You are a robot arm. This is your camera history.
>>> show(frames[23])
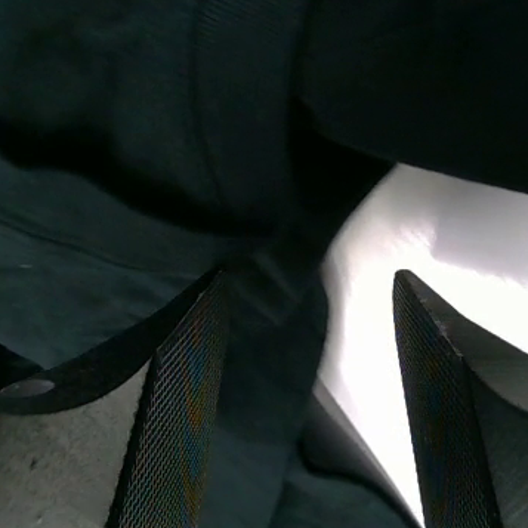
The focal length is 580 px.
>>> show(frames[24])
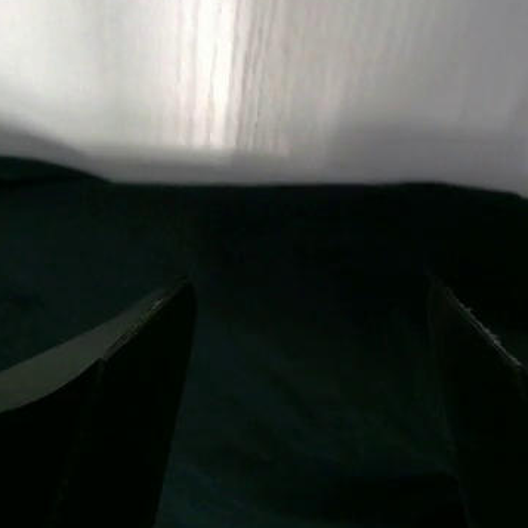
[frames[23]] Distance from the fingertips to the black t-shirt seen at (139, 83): 6 cm.
